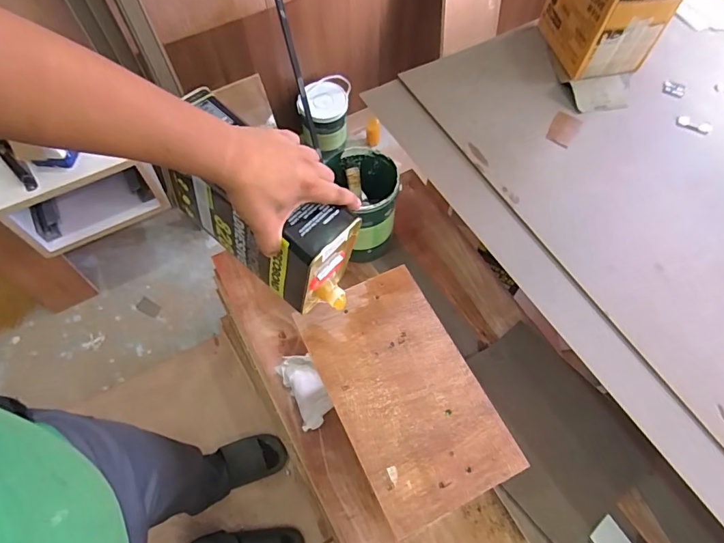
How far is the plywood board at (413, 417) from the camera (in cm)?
63.7
